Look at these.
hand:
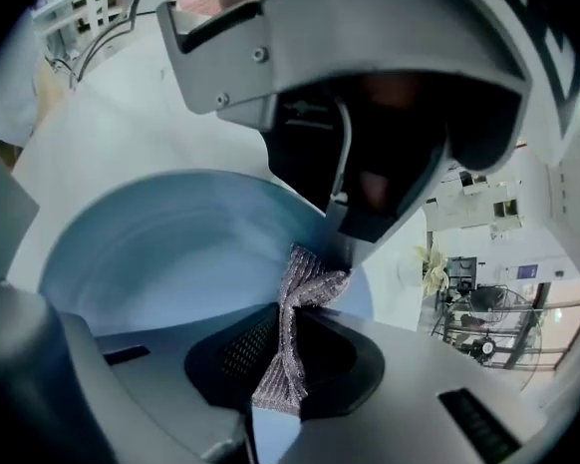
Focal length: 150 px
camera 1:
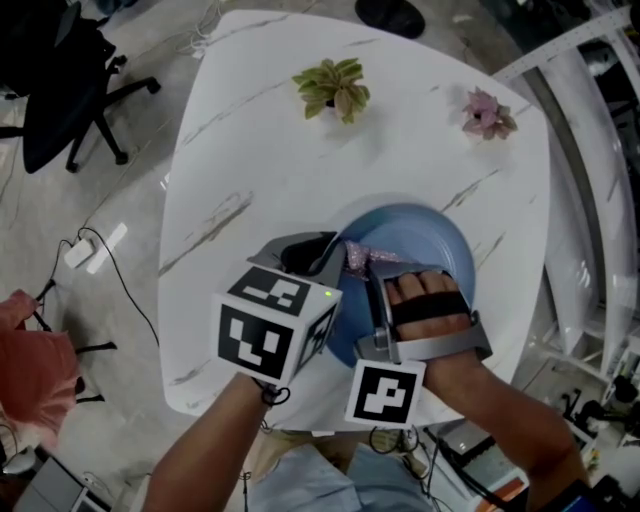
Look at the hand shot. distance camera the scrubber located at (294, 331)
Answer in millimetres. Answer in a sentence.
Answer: Along the camera's viewing axis, the scrubber located at (294, 331) is 78 mm out.
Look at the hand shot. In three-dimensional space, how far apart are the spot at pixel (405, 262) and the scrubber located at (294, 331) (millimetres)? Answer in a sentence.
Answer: The distance separating the spot at pixel (405, 262) and the scrubber located at (294, 331) is roughly 236 mm.
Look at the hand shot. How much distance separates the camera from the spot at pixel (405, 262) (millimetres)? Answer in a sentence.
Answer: The spot at pixel (405, 262) appears at a camera distance of 216 mm.
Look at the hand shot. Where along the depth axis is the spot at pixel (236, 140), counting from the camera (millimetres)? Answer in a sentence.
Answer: The image puts the spot at pixel (236, 140) at a depth of 111 mm.
